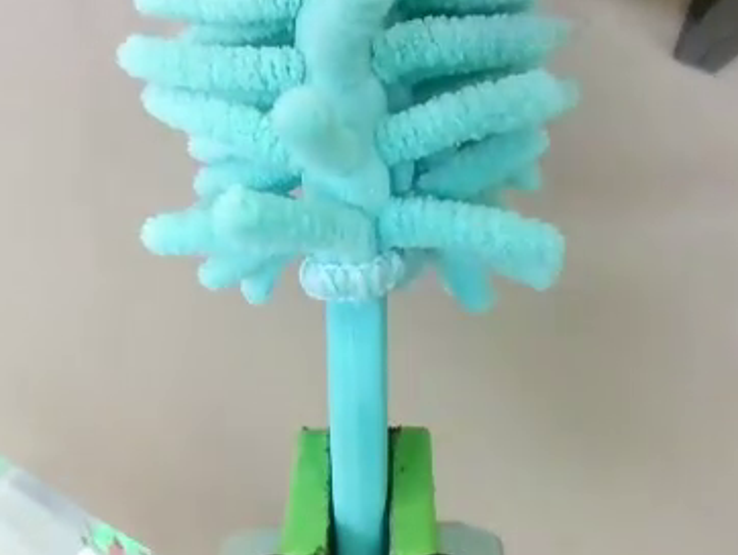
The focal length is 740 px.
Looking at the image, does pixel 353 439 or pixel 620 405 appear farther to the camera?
pixel 620 405

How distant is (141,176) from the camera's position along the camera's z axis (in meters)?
0.45

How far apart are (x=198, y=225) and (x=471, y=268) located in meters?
0.04

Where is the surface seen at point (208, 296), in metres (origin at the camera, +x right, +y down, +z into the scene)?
(-0.099, 0.012, 0.446)

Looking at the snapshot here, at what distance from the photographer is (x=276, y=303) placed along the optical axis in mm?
434

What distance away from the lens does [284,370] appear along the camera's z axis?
0.44 m

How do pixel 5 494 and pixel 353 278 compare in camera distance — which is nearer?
pixel 353 278

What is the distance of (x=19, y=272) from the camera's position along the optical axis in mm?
489

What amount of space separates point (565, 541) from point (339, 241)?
367mm

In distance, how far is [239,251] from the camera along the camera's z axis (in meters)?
0.11

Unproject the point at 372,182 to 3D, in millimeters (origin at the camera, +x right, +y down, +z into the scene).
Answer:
(0, -13, 101)

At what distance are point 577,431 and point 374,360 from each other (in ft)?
1.02

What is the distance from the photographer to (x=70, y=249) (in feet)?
1.54

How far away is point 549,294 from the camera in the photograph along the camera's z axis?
1.271 ft

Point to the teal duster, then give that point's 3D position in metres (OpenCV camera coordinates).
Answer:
(345, 27), at (-0.003, -0.032, 0.091)

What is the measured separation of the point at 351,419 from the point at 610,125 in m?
0.30

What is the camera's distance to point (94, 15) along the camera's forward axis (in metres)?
0.44

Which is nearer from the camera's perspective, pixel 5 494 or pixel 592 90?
pixel 592 90
